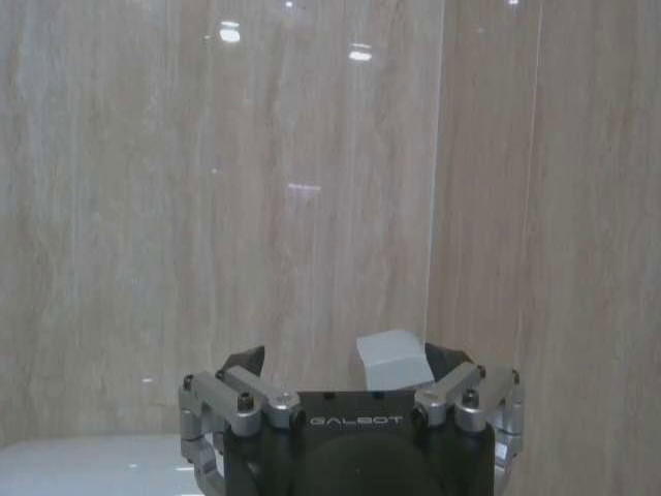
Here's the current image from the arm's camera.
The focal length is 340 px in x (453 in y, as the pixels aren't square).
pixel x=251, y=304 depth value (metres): 0.568
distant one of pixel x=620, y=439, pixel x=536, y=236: pixel x=536, y=236
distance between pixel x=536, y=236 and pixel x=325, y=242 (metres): 0.320
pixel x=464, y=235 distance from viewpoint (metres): 0.506
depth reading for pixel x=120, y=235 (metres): 0.534
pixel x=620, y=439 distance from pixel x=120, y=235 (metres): 0.649
